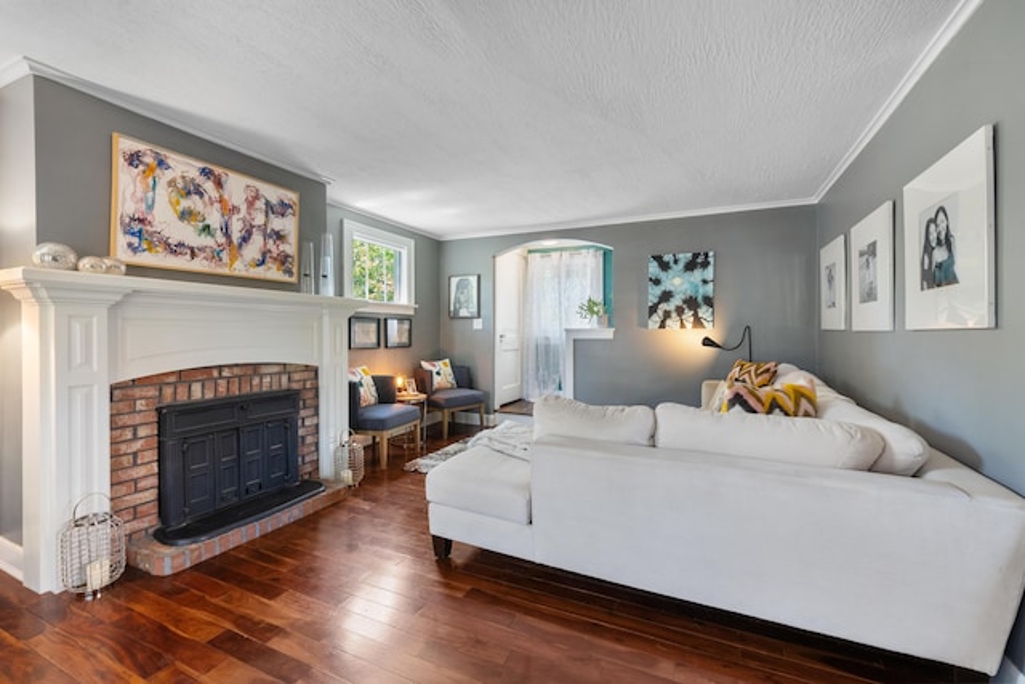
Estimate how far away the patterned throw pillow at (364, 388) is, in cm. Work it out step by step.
Endpoints: (357, 366), (369, 405)
Physical span ≈ 38.3 cm
Span in the image = √((369 - 357)² + (405 - 366)²) = 41 px
Focal length ≈ 440 px
Distance from the camera = focal length × physical span / span in the image = 440 × 38.3 / 41 = 411.0 cm
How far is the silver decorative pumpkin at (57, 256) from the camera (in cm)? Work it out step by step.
Endpoints: (32, 253), (78, 258)
Physical span ≈ 20.2 cm
Span in the image = √((78 - 32)² + (258 - 253)²) = 46 px
Distance from the camera = focal length × physical span / span in the image = 440 × 20.2 / 46 = 193.2 cm
